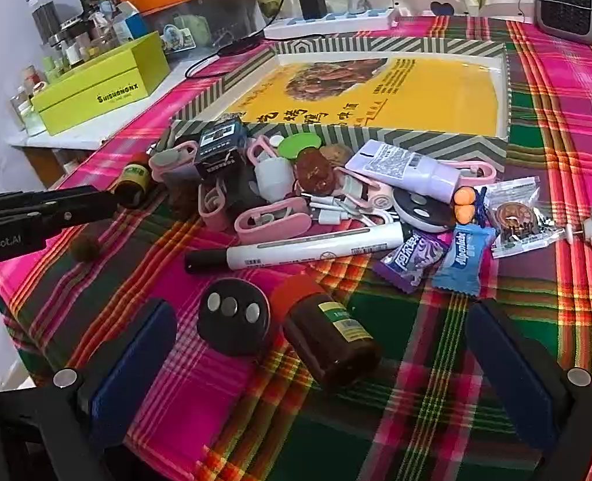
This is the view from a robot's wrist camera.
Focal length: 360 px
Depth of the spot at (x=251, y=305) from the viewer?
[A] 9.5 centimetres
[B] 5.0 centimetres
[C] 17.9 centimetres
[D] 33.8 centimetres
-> C
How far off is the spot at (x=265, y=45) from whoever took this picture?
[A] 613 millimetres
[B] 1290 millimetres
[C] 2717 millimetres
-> A
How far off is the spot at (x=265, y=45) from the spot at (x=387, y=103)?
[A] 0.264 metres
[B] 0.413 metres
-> B
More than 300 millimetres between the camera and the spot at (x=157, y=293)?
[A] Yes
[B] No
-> B
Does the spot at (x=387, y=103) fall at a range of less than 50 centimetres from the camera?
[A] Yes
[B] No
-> A
